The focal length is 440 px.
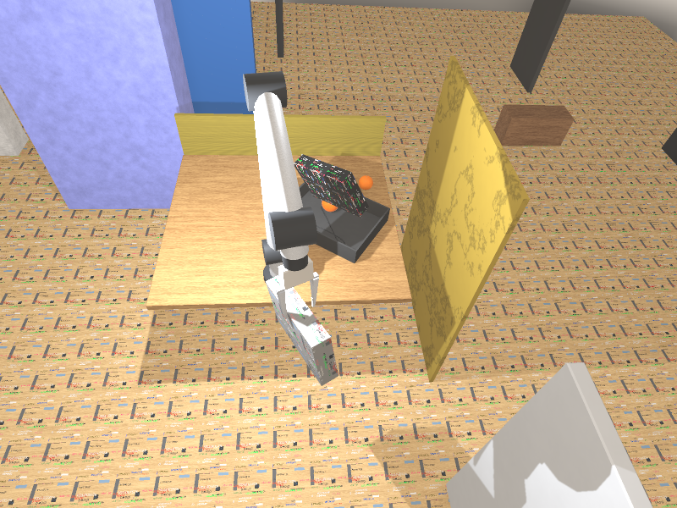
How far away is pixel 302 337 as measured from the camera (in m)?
1.185

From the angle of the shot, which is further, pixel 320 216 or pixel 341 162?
pixel 341 162

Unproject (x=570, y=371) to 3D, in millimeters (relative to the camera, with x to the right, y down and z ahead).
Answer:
(558, 282, 1056)

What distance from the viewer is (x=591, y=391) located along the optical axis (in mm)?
1022

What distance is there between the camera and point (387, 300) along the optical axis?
169.0cm

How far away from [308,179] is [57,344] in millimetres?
1616

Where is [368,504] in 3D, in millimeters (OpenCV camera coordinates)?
(130, 1080, 1897)

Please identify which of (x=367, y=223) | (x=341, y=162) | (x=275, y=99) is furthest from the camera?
(x=341, y=162)

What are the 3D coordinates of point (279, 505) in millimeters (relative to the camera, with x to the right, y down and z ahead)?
(-251, 1073, 1871)

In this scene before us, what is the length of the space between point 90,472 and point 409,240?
1960 millimetres

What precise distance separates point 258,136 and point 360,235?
75.4 centimetres

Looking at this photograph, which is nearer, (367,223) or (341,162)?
(367,223)

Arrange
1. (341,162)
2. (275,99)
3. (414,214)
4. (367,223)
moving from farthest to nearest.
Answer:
(414,214), (341,162), (367,223), (275,99)

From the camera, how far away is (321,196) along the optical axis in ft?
6.183

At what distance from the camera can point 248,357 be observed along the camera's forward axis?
230.5 centimetres

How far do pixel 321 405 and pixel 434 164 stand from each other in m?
1.305

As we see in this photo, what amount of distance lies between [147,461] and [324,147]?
1686 millimetres

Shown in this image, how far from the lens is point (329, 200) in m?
1.855

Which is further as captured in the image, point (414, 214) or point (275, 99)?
point (414, 214)

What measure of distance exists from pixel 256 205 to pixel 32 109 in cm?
144.6

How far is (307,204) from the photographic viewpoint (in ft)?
6.526

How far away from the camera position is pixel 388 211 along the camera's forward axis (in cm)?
188.9

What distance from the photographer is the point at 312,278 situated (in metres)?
1.192
